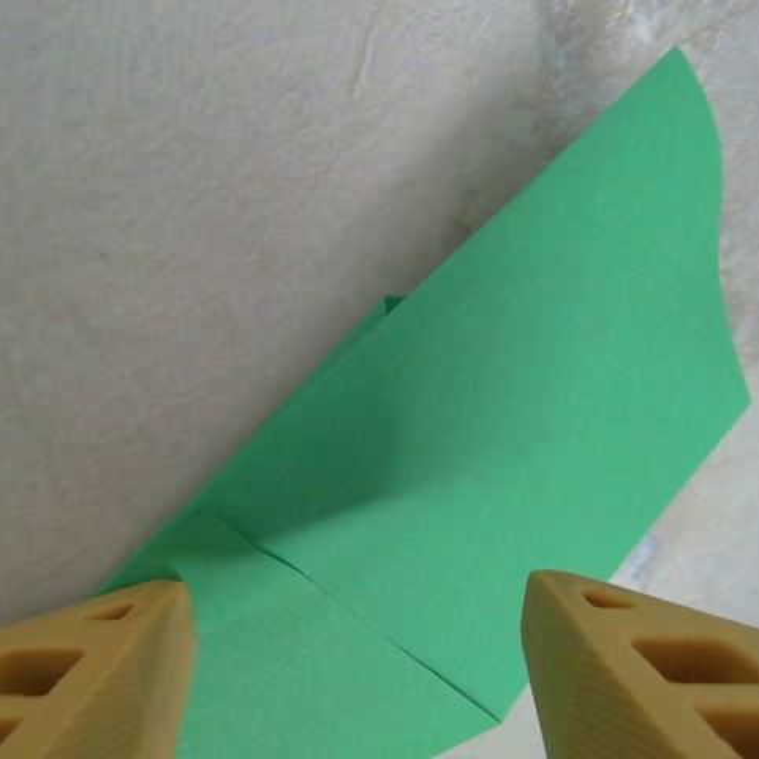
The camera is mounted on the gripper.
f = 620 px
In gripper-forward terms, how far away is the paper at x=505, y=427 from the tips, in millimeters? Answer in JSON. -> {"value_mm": 32}
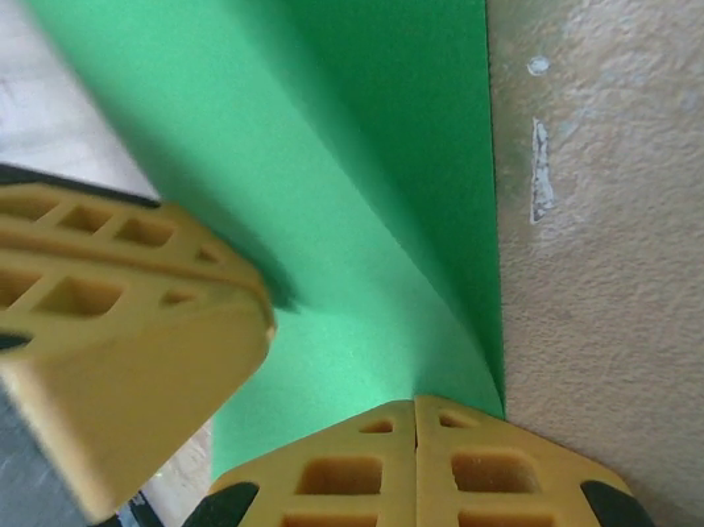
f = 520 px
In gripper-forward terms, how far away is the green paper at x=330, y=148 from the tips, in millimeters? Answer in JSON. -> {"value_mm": 12}
